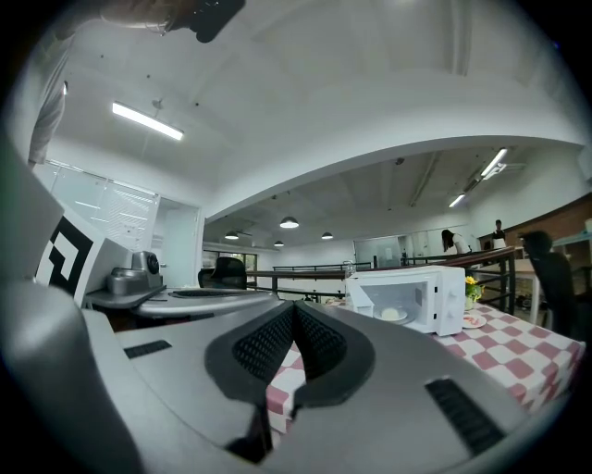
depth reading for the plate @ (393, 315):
49 cm
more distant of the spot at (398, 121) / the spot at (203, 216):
The spot at (203, 216)
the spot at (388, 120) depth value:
117 cm
